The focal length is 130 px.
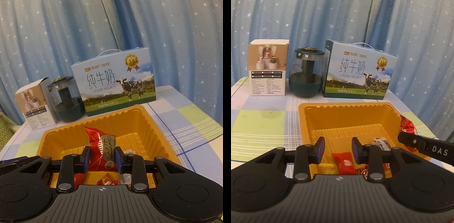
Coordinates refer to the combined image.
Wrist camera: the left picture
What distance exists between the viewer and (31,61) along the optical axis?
728 millimetres

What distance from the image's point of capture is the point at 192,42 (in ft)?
1.576

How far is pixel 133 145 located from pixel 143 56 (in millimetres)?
294

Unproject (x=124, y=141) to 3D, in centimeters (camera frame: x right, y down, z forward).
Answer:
(3.5, 7.5, 31.9)

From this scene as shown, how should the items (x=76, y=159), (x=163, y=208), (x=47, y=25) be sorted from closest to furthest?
(x=163, y=208) → (x=76, y=159) → (x=47, y=25)

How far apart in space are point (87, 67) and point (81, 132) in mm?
221

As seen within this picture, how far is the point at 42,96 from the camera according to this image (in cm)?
43.7

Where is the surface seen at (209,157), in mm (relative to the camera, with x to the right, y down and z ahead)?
(221, 98, 210)

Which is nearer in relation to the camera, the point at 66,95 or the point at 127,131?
the point at 127,131

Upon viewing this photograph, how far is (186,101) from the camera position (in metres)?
0.426

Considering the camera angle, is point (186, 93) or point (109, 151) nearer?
point (109, 151)

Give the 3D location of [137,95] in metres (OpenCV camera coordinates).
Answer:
(0.094, -0.058, 0.467)

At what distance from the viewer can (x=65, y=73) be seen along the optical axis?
743 millimetres

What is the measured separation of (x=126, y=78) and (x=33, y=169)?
41.1 cm

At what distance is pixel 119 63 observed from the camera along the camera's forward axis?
411 mm

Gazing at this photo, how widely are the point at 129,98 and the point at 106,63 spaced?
153 mm

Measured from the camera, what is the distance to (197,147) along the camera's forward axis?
0.801 feet

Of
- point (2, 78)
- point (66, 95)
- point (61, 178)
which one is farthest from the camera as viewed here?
point (2, 78)

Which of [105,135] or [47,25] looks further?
[47,25]

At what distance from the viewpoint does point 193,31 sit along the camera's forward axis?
1.467 ft

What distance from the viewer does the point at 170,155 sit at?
0.184m

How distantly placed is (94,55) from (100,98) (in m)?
0.368

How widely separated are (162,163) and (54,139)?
1.004 ft
